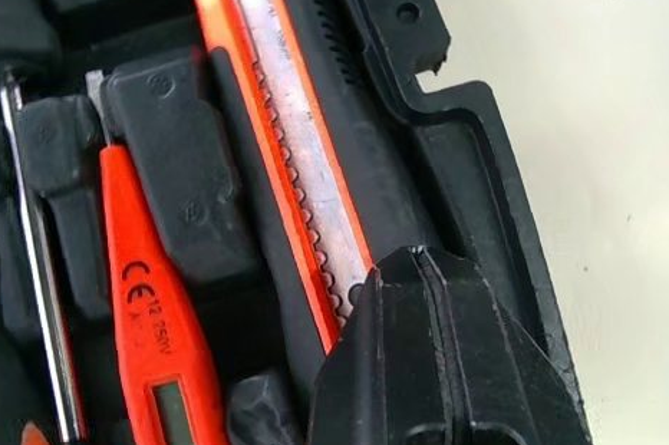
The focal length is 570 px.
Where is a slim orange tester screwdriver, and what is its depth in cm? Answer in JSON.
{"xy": [168, 379], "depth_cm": 10.6}
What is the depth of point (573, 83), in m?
0.135
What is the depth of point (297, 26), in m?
0.116
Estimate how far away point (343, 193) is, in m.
0.110
